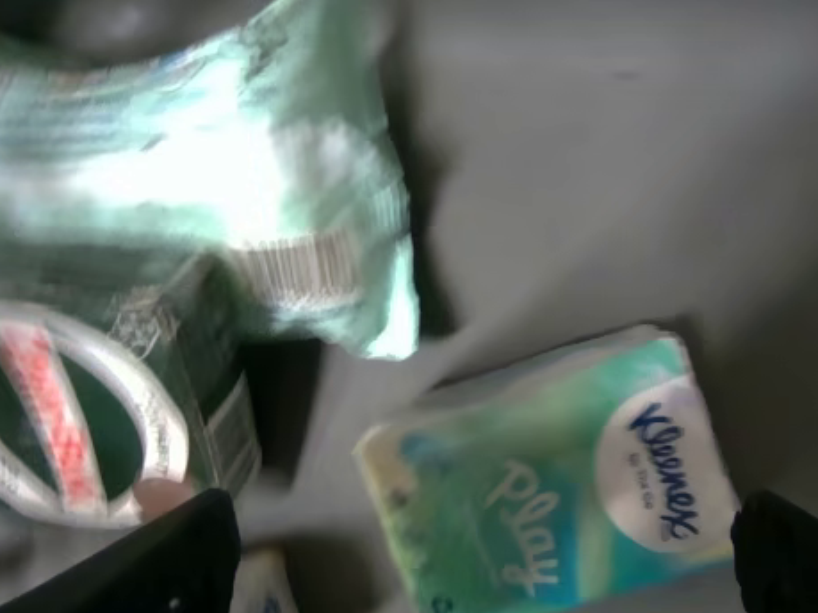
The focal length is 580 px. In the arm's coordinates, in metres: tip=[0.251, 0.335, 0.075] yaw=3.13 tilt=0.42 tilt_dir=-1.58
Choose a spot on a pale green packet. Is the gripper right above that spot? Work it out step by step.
Pale green packet: pixel (549, 482)
Where the gripper would land: (475, 474)
Gap right in the picture ≈ 0.016 m
Gap up in the picture ≈ -0.001 m
Picture right, in the arm's axes = (cos(yaw), sin(yaw)) = (cos(3.13), sin(3.13)) = (-1.000, 0.012)
Picture up, in the arm's axes = (-sin(yaw), cos(yaw)) = (-0.012, -1.000)
Move = gap right × picture right + gap up × picture up = 0.016 × (-1.000, 0.012) + (-0.001) × (-0.012, -1.000) = (-0.016, 0.001) m
Target = tip + move = (0.251, 0.335) + (-0.016, 0.001) = (0.235, 0.336) m
Distance to move = √((-0.016)² + 0.001²) = 0.016 m
Lined up (within 0.02 m)? 0.016 < 0.02, so yes
